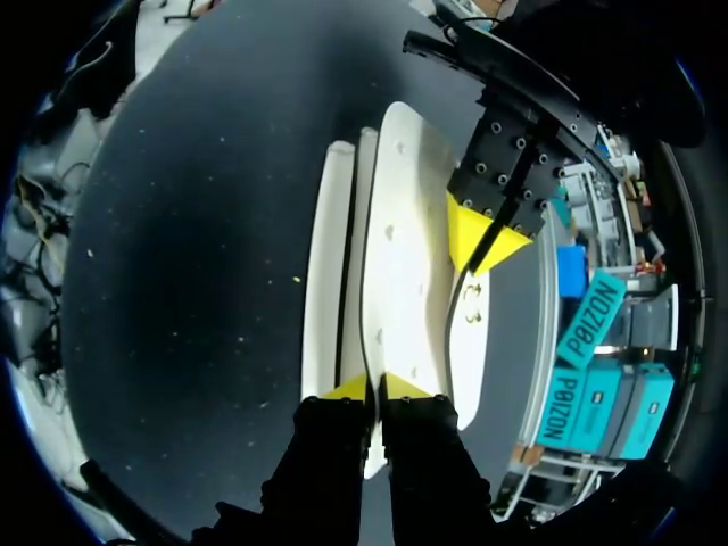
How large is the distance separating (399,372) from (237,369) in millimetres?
87

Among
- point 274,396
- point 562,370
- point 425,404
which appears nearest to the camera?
point 425,404

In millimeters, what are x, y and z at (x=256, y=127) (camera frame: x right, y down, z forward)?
(-75, -96, 114)

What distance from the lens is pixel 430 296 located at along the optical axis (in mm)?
130

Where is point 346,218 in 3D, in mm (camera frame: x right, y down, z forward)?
(-19, -40, 149)

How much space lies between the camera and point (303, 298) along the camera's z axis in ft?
0.443

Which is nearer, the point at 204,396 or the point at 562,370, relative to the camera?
the point at 204,396

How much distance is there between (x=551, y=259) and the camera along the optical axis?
2.388 ft

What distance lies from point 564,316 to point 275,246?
994 mm

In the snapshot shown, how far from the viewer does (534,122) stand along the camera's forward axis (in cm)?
7.8

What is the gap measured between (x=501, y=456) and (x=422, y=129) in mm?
578

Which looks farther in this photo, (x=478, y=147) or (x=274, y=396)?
(x=274, y=396)

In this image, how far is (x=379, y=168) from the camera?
0.339 ft

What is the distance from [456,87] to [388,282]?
389 mm

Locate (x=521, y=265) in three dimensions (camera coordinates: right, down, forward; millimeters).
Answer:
(258, -30, 372)

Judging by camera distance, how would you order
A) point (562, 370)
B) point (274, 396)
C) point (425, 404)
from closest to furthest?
point (425, 404)
point (274, 396)
point (562, 370)

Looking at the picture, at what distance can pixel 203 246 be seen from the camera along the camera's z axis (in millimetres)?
99

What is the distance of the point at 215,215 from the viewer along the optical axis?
10.3 cm

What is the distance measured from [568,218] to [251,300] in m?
2.384

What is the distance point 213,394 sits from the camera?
97mm

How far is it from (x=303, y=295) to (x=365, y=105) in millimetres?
168

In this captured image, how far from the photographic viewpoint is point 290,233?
0.430ft

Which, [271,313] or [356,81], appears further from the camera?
[356,81]
